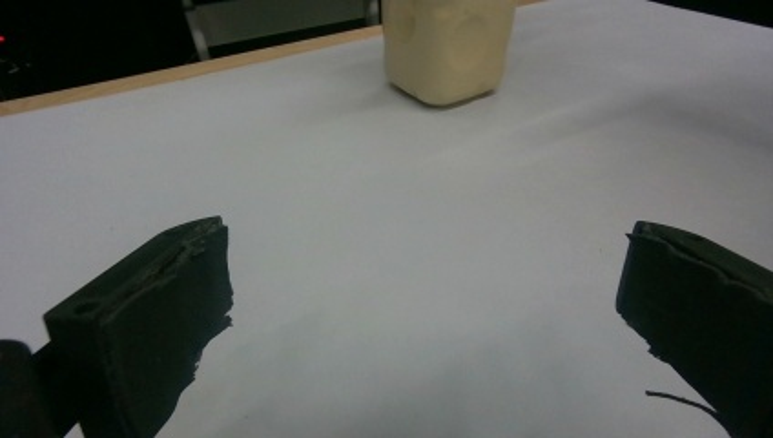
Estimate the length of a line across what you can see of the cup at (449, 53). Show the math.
Real size: about 9.6 cm
Edges: (385, 53), (505, 53)
Size in the image = 505 - 385 = 120 px
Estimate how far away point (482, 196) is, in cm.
23.7
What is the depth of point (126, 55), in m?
1.358
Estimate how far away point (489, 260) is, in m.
0.200
